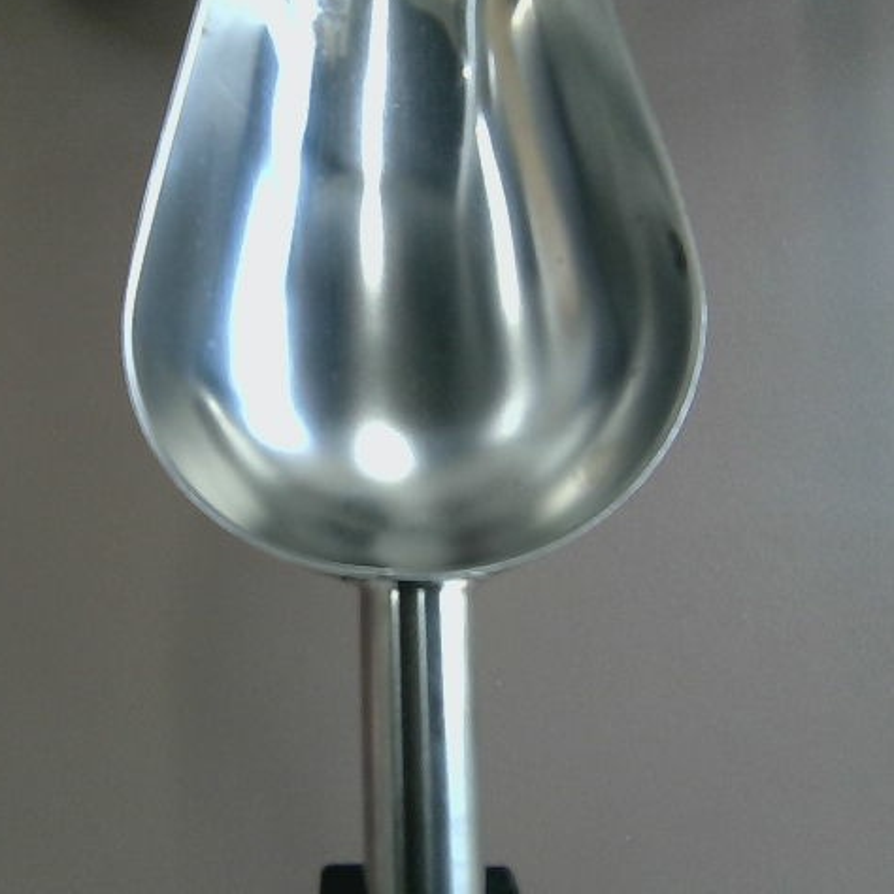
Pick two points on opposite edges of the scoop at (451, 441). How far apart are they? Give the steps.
Actual span ≈ 8.3 cm
Edges: (149, 441), (668, 441)
Span in pixels = 668 − 149 = 519 px
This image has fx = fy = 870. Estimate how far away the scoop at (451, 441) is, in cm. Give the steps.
Distance = focal length × actual span / span in pixels = 870 × 8.3 / 519 = 13.9 cm
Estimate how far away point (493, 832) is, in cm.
33.5
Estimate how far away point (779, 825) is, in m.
0.342
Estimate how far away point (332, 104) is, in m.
0.148
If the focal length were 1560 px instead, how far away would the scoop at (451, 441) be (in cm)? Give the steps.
Distance = focal length × actual span / span in pixels = 1560 × 8.3 / 519 = 24.9 cm
